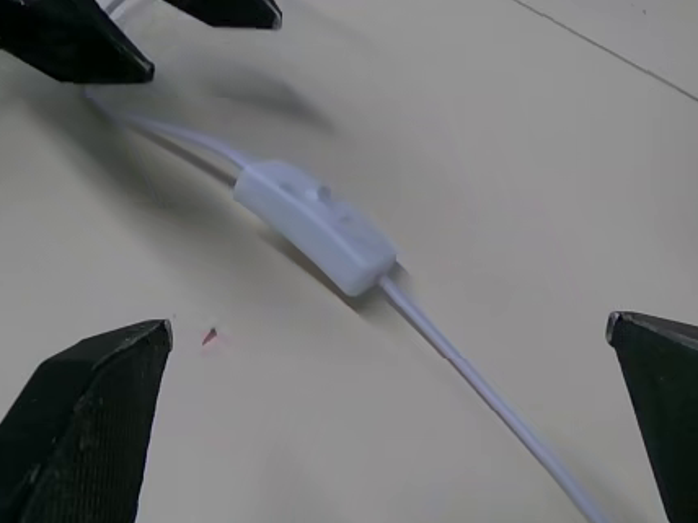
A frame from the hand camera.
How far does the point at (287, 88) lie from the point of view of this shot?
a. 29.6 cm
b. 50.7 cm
a
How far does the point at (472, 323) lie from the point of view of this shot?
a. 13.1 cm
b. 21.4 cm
b
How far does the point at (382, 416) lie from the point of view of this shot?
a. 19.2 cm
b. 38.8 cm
a
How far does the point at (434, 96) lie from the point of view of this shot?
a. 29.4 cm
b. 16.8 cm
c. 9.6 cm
a
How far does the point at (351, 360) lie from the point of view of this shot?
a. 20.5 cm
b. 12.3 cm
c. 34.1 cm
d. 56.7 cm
a
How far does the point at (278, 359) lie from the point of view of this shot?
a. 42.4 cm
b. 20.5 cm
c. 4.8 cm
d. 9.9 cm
b
